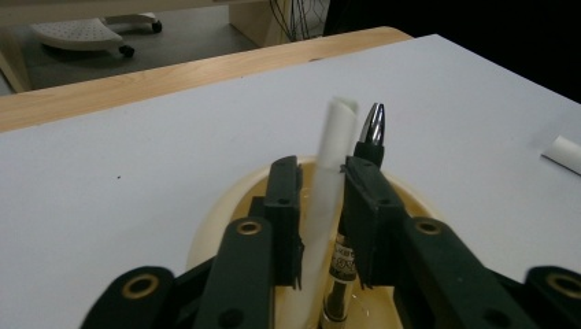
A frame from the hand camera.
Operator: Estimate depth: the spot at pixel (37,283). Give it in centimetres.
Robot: 17.2 cm.
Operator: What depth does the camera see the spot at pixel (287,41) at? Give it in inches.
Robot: 66.0 in.
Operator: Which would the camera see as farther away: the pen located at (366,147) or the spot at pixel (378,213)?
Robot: The pen located at (366,147).
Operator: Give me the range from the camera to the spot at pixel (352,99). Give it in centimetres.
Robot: 35.0 cm.
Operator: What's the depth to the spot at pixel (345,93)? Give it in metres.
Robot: 0.356 m.
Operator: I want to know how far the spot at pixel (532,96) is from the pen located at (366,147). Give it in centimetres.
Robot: 44.5 cm.
